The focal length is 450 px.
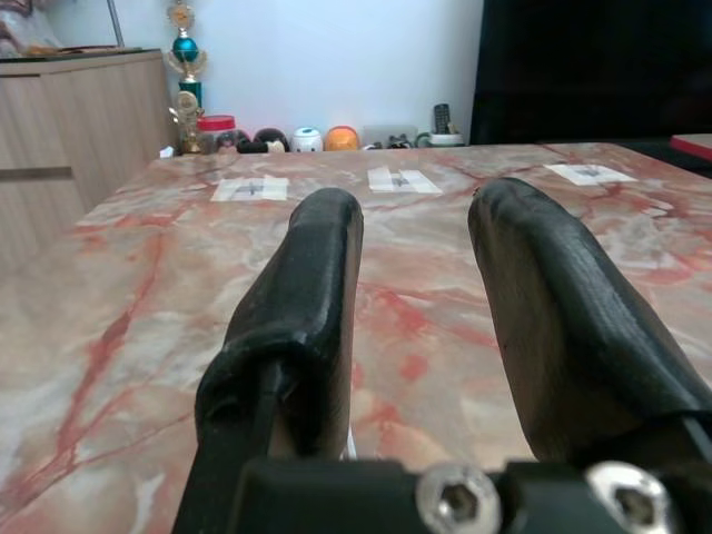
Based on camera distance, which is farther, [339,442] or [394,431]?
[394,431]

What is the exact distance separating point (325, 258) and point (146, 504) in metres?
0.191

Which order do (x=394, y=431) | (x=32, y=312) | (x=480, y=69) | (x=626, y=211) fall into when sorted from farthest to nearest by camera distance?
(x=480, y=69) → (x=626, y=211) → (x=32, y=312) → (x=394, y=431)

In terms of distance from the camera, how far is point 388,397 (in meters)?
0.255

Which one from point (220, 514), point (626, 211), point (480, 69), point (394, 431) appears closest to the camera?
point (220, 514)

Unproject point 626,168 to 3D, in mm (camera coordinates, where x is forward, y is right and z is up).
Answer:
(678, 429, 151)

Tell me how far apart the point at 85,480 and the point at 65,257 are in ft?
0.940

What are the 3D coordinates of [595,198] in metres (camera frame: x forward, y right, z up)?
(0.552, 0.309, 0.084)

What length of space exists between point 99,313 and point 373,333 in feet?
0.693

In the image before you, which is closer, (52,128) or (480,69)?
(52,128)

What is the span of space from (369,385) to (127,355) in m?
0.164

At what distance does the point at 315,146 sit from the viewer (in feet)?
3.979

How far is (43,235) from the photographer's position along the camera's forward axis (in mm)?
801

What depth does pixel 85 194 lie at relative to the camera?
2.553 ft

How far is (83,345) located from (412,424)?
0.754 feet

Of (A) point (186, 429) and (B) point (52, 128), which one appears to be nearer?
(A) point (186, 429)

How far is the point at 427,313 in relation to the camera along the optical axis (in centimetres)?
33.1

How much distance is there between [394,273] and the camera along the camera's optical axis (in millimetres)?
387

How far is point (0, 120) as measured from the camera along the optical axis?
701mm

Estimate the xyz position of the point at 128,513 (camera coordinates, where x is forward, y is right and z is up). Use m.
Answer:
(0.196, -0.098, -0.110)

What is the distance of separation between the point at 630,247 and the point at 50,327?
50.4 centimetres

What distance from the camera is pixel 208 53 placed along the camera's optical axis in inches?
46.25

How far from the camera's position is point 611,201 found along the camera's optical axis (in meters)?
0.538
